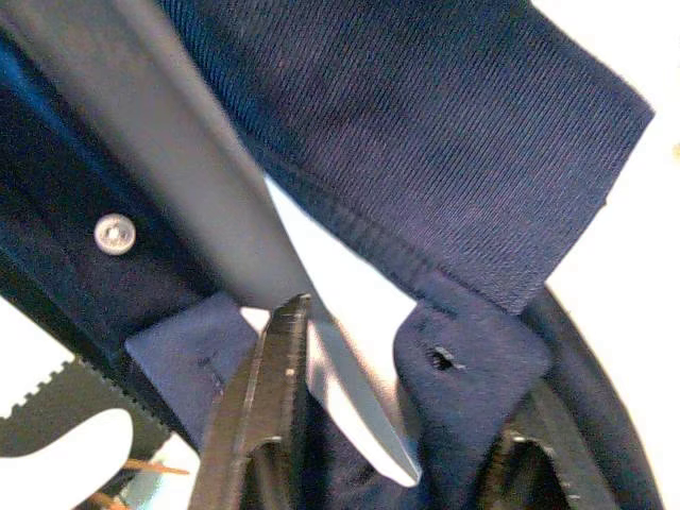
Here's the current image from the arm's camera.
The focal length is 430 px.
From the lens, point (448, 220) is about 9.0 centimetres away.
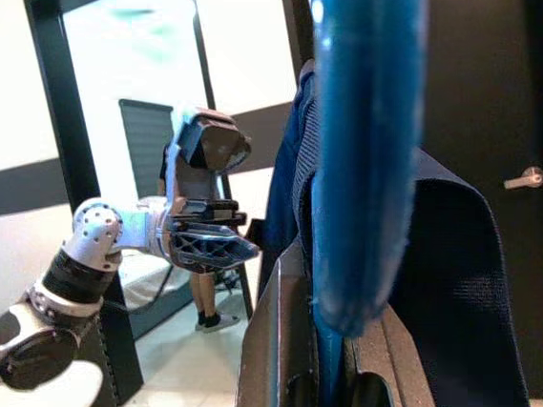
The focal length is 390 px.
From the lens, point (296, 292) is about 7.7 centimetres away.
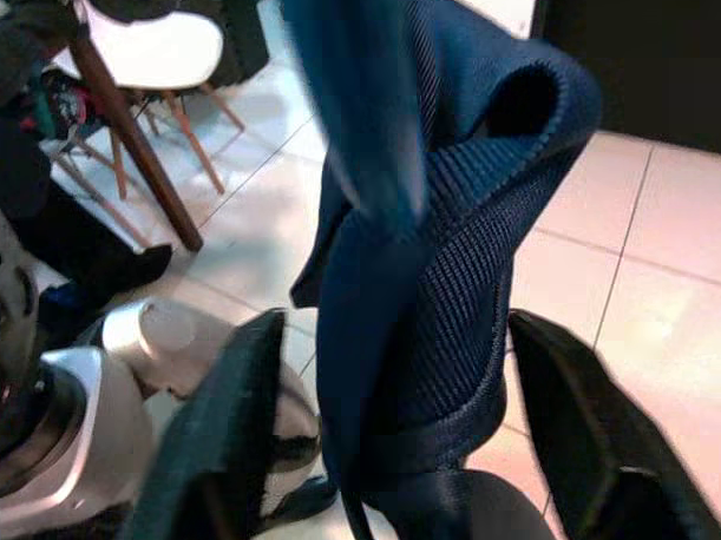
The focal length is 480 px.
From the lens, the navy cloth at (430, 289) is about 8.0 centimetres away.
